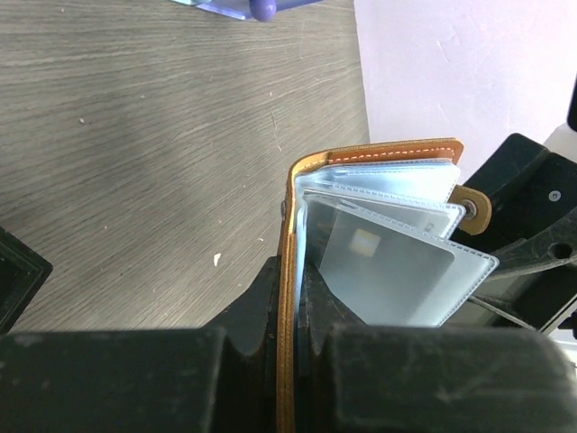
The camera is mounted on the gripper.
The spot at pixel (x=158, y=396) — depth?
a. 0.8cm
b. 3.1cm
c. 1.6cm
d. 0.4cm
b
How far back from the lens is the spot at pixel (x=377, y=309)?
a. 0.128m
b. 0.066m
a
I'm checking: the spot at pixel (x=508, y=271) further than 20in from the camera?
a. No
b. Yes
a
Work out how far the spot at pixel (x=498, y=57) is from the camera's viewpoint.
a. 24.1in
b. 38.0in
a
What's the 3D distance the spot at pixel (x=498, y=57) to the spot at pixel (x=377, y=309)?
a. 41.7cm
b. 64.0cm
b
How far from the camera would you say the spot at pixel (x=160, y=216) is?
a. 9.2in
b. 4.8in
a
